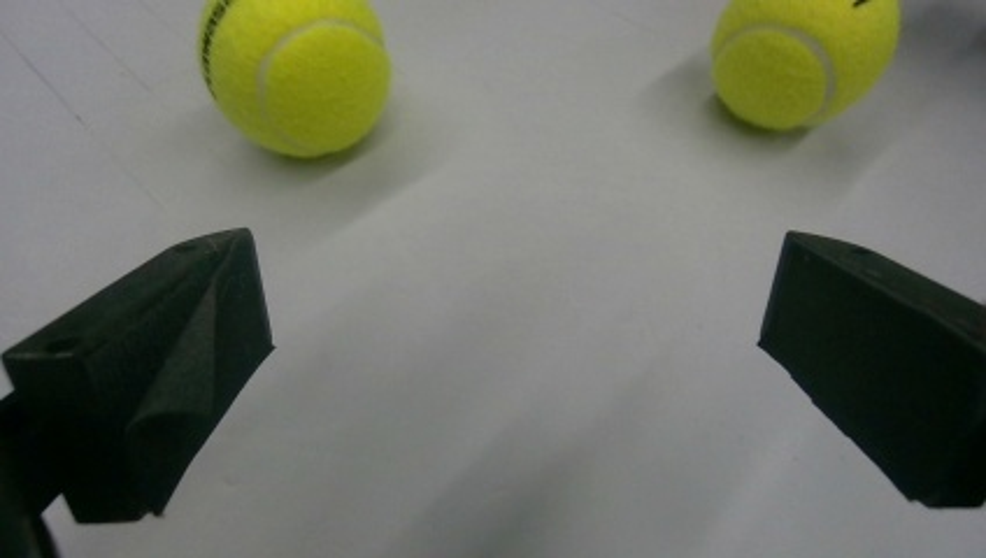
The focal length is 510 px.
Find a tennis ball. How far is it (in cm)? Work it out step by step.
Pixel: (296, 63)
Edges: (205, 79), (387, 79)
Size in pixels = 387 − 205 = 182 px
Real size ≈ 6.0 cm
Depth = focal length × real size ÷ size in pixels = 510 × 6.0 ÷ 182 = 16.8 cm
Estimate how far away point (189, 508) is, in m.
0.134
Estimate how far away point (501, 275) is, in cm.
18.0
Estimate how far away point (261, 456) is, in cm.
14.3
